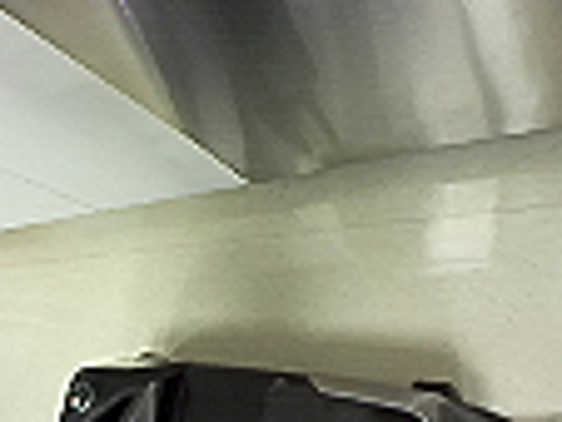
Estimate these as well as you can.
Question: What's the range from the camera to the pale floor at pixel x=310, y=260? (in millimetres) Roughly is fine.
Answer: Somewhere near 980 mm.

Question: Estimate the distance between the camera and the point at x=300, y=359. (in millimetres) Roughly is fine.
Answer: I'd estimate 924 mm.

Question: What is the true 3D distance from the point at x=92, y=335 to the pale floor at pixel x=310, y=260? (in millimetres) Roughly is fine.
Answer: I get 664 mm.

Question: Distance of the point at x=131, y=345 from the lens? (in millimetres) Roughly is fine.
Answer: 1117 mm from the camera.

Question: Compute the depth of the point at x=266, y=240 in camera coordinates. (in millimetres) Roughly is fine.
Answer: Somewhere near 1043 mm.

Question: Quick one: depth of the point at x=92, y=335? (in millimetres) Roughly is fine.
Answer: Around 1190 mm.

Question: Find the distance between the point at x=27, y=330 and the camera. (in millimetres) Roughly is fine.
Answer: Looks like 1314 mm.

